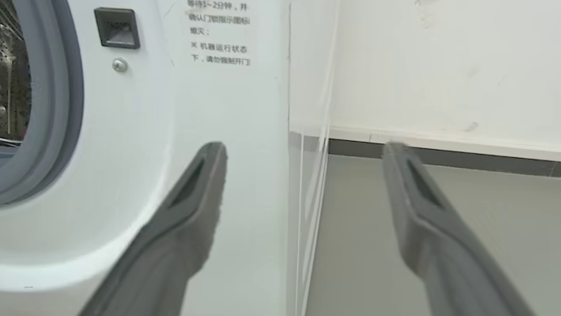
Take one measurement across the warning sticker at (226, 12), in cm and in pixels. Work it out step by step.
Physical size ≈ 3.4 cm
Edges: (184, 16), (253, 10)
Size in pixels = √((253 − 184)² + (16 − 10)²) = 69 px
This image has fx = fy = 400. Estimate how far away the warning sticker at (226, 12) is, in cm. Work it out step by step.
Distance from the camera = focal length × physical size ÷ size in pixels = 400 × 3.4 ÷ 69 = 19.7 cm
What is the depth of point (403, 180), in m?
0.095
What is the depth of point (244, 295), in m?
0.303
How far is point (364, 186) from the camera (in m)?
0.853
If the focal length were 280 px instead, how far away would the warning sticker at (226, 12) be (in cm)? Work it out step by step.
Distance from the camera = focal length × physical size ÷ size in pixels = 280 × 3.4 ÷ 69 = 13.8 cm
